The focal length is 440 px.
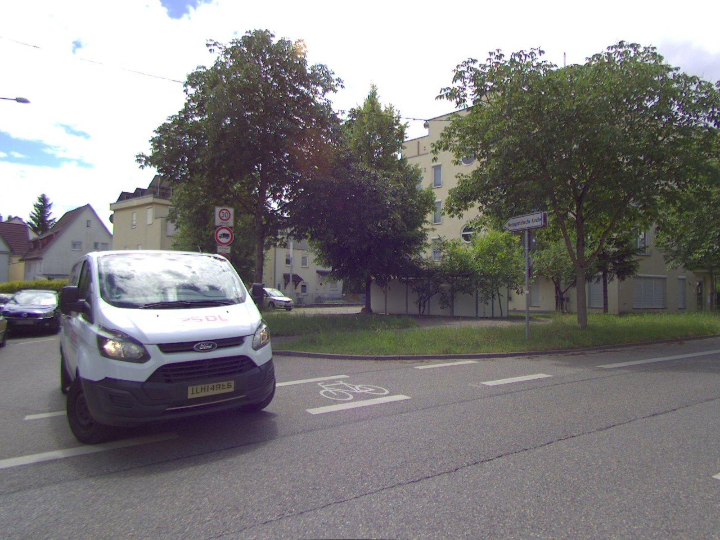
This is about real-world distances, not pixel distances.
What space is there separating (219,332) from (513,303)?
97.0ft

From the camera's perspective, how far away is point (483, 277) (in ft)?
74.6

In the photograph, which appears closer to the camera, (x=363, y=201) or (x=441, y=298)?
(x=363, y=201)

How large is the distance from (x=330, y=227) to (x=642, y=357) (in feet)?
51.3

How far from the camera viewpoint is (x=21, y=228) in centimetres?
5677

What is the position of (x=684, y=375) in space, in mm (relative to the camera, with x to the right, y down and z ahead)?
(5242, 1637, 7235)

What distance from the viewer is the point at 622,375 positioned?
7.23 meters

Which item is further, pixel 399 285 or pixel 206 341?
pixel 399 285

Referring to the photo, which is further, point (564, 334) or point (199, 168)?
point (199, 168)

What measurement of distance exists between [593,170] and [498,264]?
707 cm

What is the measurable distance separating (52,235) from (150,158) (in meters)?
44.3

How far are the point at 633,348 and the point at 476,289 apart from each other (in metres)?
12.0

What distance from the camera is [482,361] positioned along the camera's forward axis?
29.0 ft

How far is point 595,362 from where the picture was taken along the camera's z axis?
861 cm

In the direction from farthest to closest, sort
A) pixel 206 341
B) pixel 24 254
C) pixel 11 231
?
1. pixel 11 231
2. pixel 24 254
3. pixel 206 341

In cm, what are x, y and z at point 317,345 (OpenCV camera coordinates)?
(-99, 168, 1020)

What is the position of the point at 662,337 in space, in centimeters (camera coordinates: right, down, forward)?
(853, 183, 1263)

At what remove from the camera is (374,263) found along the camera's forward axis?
21459 mm

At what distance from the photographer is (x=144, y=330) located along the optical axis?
4157 millimetres

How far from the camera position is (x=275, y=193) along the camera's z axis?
20513 mm

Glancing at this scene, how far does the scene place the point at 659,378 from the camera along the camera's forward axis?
6.95 metres

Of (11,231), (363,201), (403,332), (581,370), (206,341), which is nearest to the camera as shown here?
(206,341)

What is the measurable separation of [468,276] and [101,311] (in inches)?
724
